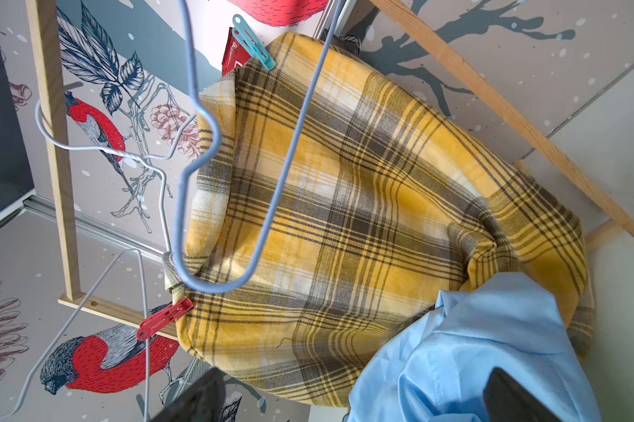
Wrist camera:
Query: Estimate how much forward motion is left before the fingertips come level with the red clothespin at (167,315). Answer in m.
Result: approx. 0.155 m
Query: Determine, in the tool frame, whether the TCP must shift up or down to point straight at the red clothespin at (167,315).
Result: down
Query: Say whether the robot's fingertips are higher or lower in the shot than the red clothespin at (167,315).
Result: lower
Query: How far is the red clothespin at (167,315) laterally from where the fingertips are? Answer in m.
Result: 0.206 m left
